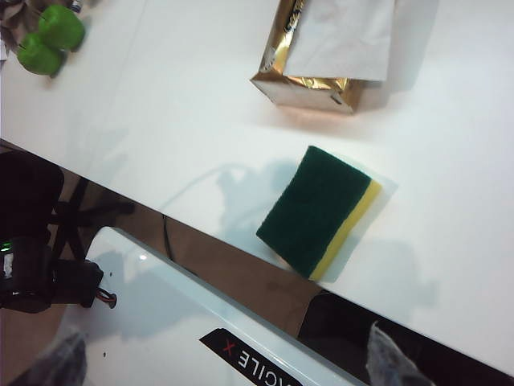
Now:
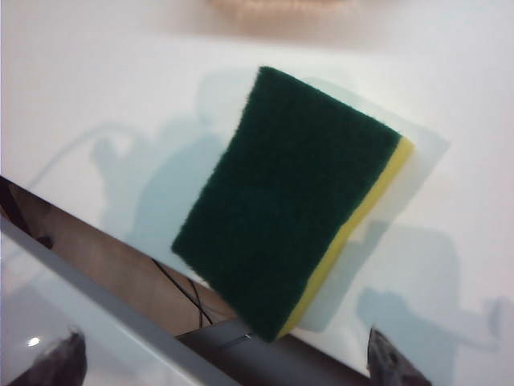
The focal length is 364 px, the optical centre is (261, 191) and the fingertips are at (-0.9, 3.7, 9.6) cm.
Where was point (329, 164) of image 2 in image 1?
[339, 191]
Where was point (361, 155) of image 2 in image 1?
[353, 187]
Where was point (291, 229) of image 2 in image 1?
[320, 221]
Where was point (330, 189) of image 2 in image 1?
[339, 202]
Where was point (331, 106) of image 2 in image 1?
[341, 164]
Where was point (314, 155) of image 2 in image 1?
[332, 187]
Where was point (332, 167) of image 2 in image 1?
[340, 192]
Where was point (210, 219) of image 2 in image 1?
[278, 218]
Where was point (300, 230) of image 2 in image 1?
[325, 222]
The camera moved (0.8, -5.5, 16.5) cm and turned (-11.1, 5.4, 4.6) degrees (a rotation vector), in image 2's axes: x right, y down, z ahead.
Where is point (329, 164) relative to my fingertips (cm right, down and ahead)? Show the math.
In image 1: (339, 191)
Lens distortion: small
Corrected for the turn = (339, 191) rotated by (11.1, -5.4, -4.6) degrees = (302, 115)
Parallax in y = 115 - 164 = -49 px
Pixels from centre = 115 - 191 = -76 px
Depth = (focal length * move down - pixels from centre * move ahead) / parallax = (364 * (-5.5) - (-76) * 16.5) / (-49) = (-2002 - (-1254)) / (-49) = -748 / (-49) = 15.3 cm
Right of the camera = (x - centre x) * depth / focal length = (329 - 261) * 15.3 / 364 = 2.9 cm
Down from the camera = (y - centre y) * depth / focal length = (164 - 191) * 15.3 / 364 = -1.1 cm
Offset = (right, down, depth) - fingertips = (2.9, -1.1, 15.3) - (-0.9, 3.7, 9.6) = (3.8, -4.8, 5.7) cm
Between the fingers? no
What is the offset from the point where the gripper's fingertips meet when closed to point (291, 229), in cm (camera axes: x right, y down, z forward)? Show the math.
In image 1: (320, 221)
Lens distortion: small
Corrected for the turn = (320, 221) rotated by (11.1, -5.4, -4.6) degrees = (285, 147)
Parallax in y = 147 - 229 = -82 px
Pixels from centre = 147 - 191 = -44 px
Depth = (focal length * move down - pixels from centre * move ahead) / parallax = (364 * (-5.5) - (-44) * 16.5) / (-82) = (-2002 - (-726)) / (-82) = -1276 / (-82) = 15.6 cm
Right of the camera = (x - centre x) * depth / focal length = (291 - 261) * 15.6 / 364 = 1.3 cm
Down from the camera = (y - centre y) * depth / focal length = (229 - 191) * 15.6 / 364 = 1.6 cm
Offset = (right, down, depth) - fingertips = (1.3, 1.6, 15.6) - (-0.9, 3.7, 9.6) = (2.2, -2.1, 6.0) cm
Between the fingers? no
